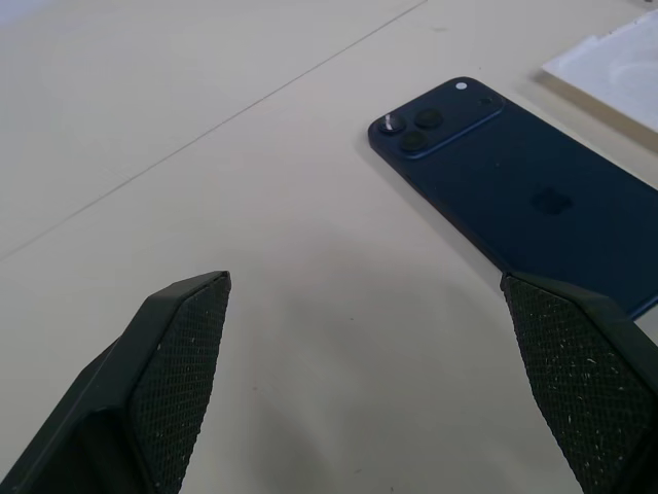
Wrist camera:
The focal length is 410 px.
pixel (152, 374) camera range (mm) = 62
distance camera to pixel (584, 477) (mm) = 69
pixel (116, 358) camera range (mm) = 62
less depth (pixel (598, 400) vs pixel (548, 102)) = pixel (598, 400)
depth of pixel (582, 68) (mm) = 226
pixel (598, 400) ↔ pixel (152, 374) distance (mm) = 72
